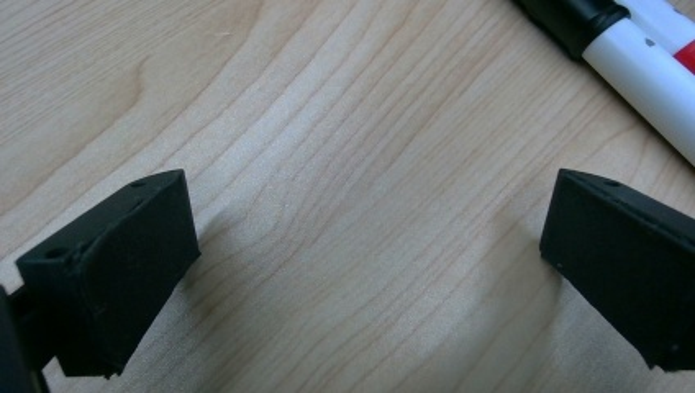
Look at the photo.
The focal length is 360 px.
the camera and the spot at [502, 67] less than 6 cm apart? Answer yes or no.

No.

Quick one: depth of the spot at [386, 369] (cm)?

8.9 cm.

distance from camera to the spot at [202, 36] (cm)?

12.3 cm.

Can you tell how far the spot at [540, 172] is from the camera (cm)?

10.7 cm.

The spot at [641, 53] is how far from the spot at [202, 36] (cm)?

13.9 cm.

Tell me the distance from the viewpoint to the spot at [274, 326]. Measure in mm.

92 mm.

